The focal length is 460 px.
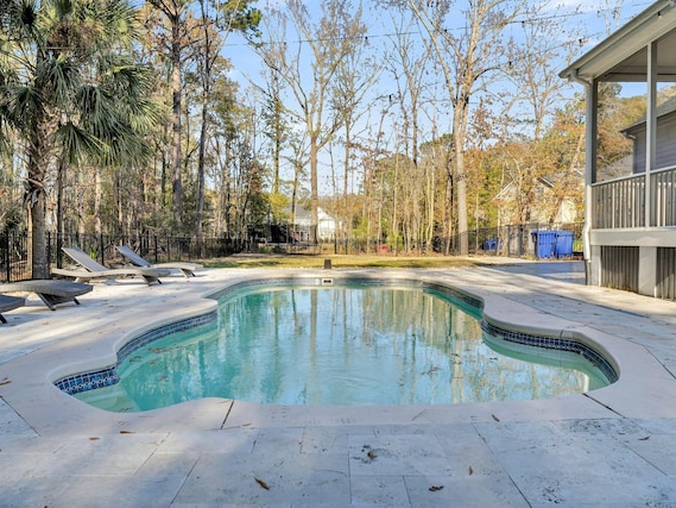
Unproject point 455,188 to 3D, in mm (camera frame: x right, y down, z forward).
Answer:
(5758, -3192, 22516)

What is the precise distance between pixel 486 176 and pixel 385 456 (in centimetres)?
2852

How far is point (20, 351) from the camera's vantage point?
13.2ft

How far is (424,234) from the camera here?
80.2 feet

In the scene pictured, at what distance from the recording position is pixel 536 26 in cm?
1973

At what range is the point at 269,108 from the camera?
26615mm

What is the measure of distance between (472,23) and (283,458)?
818 inches

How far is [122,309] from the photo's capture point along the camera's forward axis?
6265mm

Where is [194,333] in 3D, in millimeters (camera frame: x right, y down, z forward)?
(-1864, 1035, 6049)

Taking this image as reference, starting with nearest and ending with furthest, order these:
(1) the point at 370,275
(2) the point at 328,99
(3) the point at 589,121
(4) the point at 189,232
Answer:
(3) the point at 589,121 → (1) the point at 370,275 → (4) the point at 189,232 → (2) the point at 328,99

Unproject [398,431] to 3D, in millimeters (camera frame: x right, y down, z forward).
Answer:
(311, 906, 2361)

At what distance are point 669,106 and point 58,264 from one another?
14817mm

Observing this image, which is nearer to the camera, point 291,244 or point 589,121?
point 589,121

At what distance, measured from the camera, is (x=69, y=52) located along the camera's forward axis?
909cm

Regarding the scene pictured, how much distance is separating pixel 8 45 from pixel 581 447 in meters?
10.7

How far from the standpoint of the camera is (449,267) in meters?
14.6

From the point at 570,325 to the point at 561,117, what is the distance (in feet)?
63.6

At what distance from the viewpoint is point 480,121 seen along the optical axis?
2086 cm

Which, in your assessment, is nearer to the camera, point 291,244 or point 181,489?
point 181,489

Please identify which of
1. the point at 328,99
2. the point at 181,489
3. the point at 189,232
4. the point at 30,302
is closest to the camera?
the point at 181,489

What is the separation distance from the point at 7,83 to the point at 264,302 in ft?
19.8

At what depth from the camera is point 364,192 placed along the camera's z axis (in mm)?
23791
